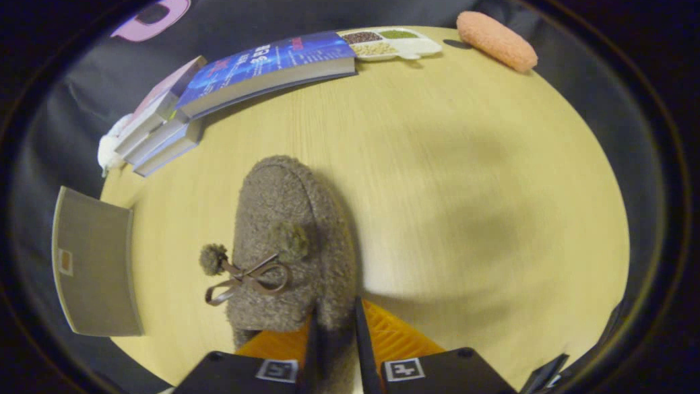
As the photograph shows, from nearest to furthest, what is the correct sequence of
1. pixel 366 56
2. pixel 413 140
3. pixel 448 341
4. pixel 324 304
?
pixel 324 304, pixel 448 341, pixel 413 140, pixel 366 56

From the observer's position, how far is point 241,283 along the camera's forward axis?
11.1 cm

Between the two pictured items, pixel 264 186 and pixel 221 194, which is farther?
pixel 221 194

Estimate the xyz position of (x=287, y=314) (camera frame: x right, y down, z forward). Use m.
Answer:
(-0.033, 0.070, 0.098)

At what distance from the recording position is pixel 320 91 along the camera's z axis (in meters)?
0.258

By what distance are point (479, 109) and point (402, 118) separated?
0.106 m

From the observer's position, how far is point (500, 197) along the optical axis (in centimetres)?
17.6

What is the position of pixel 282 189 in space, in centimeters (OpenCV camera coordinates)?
(-4.4, -0.6, 14.2)

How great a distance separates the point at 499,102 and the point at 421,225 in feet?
0.767

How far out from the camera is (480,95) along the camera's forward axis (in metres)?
0.228

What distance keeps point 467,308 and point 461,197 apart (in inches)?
4.41

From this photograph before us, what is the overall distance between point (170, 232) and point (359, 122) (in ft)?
0.938

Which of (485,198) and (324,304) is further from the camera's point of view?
(485,198)

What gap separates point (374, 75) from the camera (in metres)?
0.257

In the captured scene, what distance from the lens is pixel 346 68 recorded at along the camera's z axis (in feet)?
0.815

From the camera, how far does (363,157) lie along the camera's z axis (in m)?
0.210

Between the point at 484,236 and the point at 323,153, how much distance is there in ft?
0.578

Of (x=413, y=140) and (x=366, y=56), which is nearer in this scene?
(x=413, y=140)

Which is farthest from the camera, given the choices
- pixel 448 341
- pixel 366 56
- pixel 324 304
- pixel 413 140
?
pixel 366 56

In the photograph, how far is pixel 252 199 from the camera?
14.4 centimetres

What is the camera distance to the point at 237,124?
26.5cm

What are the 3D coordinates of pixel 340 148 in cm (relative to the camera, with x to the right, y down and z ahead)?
(-0.9, -5.6, 21.8)

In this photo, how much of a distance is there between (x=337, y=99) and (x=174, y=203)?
0.879ft
